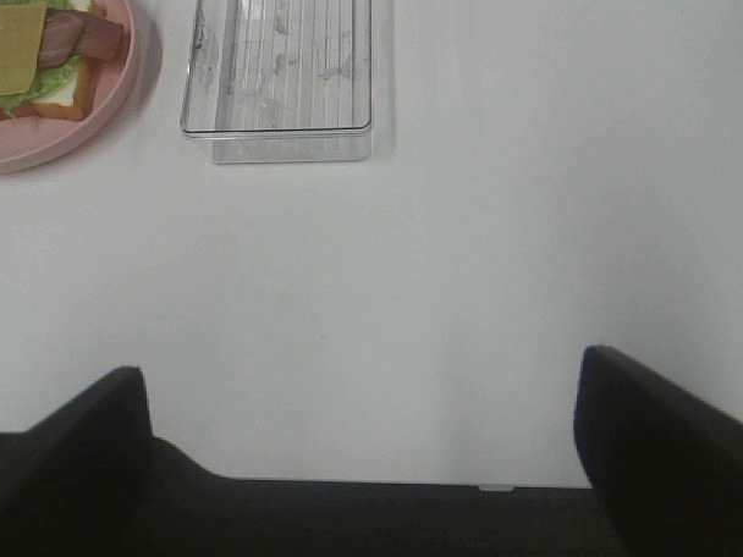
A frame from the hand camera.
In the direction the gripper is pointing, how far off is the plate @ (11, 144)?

364 millimeters forward.

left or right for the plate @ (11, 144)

For the plate @ (11, 144), it's left.

